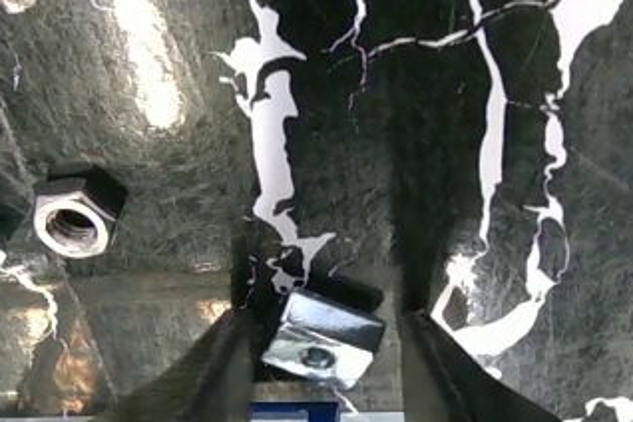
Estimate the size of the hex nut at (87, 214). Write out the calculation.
Actual size ~ 1.4 cm
Edges: (34, 214), (118, 214)
Size in pixels = 118 - 34 = 84 px
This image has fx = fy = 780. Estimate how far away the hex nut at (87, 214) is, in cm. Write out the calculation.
Distance from the camera = focal length * actual size / size in pixels = 780 * 1.4 / 84 = 13.0 cm
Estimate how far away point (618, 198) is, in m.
0.129
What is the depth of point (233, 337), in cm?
12.9
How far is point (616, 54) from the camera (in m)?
0.112
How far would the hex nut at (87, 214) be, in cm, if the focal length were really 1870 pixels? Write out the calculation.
Distance from the camera = focal length * actual size / size in pixels = 1870 * 1.4 / 84 = 31.2 cm
